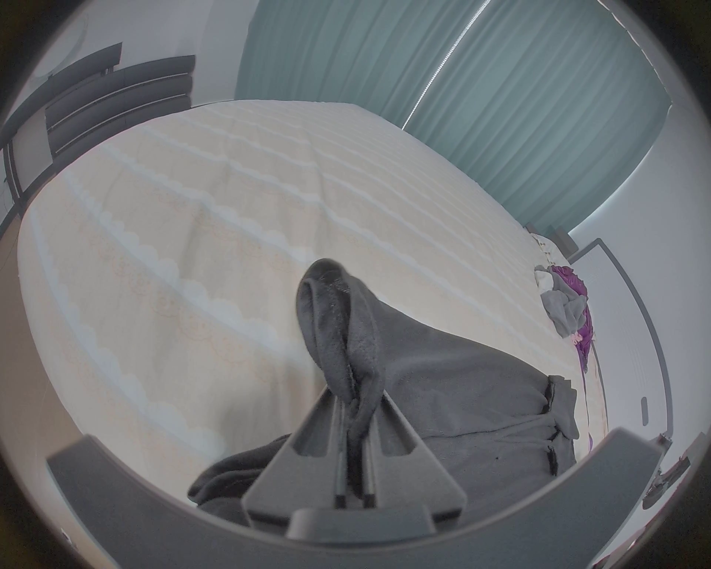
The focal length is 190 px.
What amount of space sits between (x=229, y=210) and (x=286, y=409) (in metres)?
0.17

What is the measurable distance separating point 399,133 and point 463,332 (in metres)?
1.01

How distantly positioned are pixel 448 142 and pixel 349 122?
1029 millimetres

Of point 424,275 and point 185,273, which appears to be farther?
point 424,275

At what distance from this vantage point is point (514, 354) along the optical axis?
230 millimetres

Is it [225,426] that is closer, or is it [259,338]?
[225,426]

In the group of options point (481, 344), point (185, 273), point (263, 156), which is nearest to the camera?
point (185, 273)

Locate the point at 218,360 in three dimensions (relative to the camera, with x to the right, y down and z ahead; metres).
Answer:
(-0.082, 0.045, 0.096)

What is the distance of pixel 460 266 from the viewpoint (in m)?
0.28

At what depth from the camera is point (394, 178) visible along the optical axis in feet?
1.16

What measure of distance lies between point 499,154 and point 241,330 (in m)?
1.75

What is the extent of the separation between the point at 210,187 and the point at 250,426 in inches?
8.51

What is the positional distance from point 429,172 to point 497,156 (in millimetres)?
1124

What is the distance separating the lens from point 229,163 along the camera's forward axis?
191 millimetres

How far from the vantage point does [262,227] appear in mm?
164

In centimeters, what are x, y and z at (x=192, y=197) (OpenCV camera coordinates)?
(-15.7, -8.4, 14.0)

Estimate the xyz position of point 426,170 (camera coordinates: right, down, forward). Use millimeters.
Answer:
(219, -350, 517)

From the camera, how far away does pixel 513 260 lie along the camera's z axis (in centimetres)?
45.8

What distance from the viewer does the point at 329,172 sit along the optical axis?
0.26 meters

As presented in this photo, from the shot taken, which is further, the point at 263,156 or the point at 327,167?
the point at 327,167

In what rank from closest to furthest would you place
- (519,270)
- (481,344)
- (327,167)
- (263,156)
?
(481,344) → (263,156) → (327,167) → (519,270)

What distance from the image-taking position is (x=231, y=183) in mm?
175

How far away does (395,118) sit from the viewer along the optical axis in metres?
1.09
